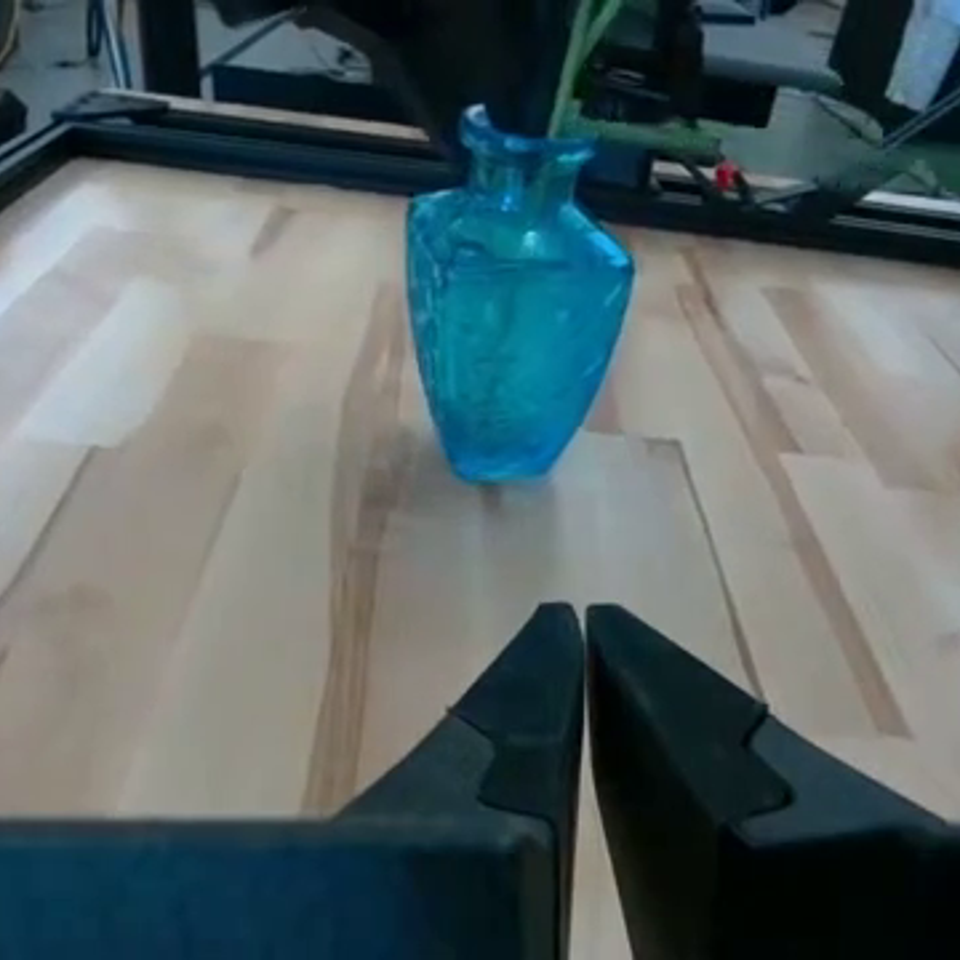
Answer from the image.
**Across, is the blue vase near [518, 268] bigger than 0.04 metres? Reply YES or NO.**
YES

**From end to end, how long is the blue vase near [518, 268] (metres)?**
My estimate is 0.119 metres.

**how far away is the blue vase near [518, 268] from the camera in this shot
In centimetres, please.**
I'd say 26.6 centimetres.

